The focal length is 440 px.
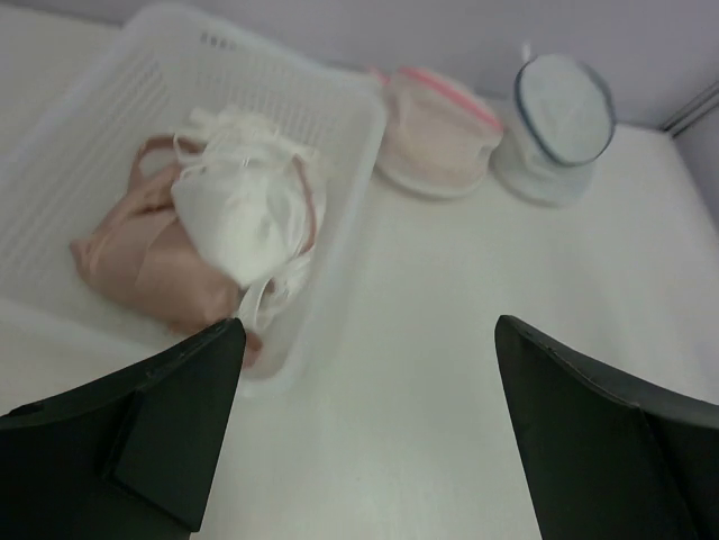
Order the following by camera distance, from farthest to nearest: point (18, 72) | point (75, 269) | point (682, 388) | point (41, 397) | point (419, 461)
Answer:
1. point (682, 388)
2. point (18, 72)
3. point (419, 461)
4. point (75, 269)
5. point (41, 397)

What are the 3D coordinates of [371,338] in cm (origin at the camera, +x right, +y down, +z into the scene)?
(0.6, 7.2, 47.1)

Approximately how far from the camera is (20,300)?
0.353 m

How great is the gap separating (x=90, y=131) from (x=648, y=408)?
1.508 feet

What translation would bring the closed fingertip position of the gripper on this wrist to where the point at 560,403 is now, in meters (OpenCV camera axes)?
(0.043, 0.011, -0.051)

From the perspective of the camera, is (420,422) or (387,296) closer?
(420,422)

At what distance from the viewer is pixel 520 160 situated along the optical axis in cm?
58.3

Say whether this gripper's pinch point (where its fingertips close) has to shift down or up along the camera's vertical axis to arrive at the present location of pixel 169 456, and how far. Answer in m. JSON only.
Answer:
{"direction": "down", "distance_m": 0.021}

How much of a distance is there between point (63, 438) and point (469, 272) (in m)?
0.515

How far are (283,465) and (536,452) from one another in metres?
0.328

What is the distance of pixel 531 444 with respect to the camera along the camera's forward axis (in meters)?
0.116

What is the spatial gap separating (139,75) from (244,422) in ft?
1.160

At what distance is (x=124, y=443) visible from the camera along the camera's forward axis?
78mm

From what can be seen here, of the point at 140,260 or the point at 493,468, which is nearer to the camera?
the point at 140,260

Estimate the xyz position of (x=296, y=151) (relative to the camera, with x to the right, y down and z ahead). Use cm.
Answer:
(-8.1, -14.0, 51.4)

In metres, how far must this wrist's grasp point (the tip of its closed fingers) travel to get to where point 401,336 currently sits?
0.340

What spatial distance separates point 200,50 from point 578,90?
46.6cm

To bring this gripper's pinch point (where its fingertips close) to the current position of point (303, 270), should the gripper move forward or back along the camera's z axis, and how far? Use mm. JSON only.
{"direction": "forward", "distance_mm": 239}

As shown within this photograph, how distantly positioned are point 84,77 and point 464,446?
497 millimetres

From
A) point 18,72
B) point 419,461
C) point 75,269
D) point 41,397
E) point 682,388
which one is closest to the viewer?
point 41,397

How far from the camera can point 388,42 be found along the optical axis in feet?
2.072

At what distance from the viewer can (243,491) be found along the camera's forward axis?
14.71 inches

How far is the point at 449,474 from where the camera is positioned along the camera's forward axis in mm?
435

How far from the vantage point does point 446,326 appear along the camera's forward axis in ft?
1.656

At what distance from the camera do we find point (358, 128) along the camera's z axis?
1.586 ft

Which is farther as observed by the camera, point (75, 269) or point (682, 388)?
point (682, 388)

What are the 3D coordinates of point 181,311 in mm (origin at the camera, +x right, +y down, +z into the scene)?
(-159, 35, 378)
